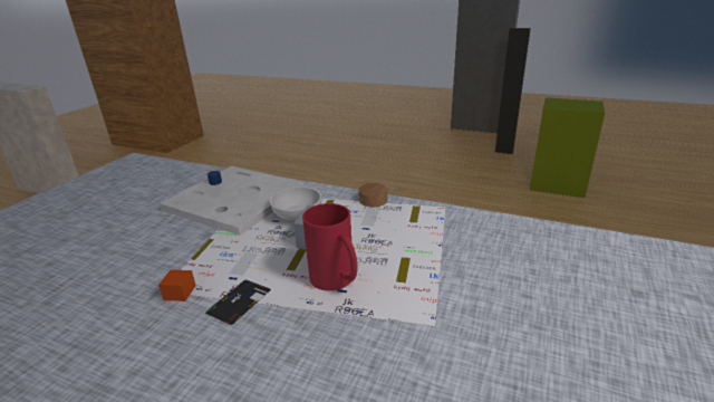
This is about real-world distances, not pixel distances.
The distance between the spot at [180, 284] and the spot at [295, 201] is 12 inches.
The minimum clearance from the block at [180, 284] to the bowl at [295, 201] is 8 inches.
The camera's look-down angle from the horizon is 28°.
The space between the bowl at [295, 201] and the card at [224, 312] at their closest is 6 inches.
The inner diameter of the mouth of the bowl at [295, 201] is 4 inches.
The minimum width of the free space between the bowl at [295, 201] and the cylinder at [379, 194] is 3 inches.
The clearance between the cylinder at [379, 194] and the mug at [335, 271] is 8 inches.
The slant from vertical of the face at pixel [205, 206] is 90°.
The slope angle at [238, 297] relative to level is 0°.
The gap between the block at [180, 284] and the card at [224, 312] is 2 inches.
